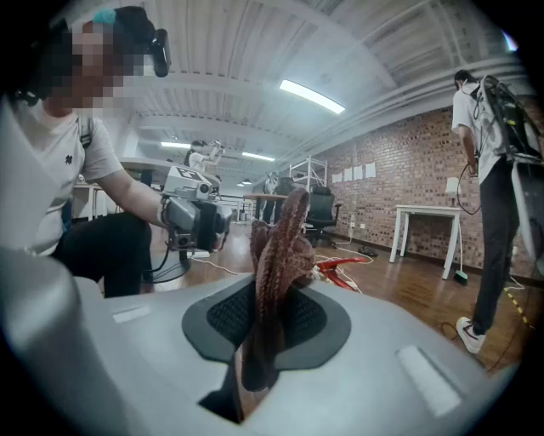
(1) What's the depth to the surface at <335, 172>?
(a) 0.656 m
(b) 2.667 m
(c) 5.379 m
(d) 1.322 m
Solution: (b)
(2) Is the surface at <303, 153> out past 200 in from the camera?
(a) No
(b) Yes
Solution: (a)
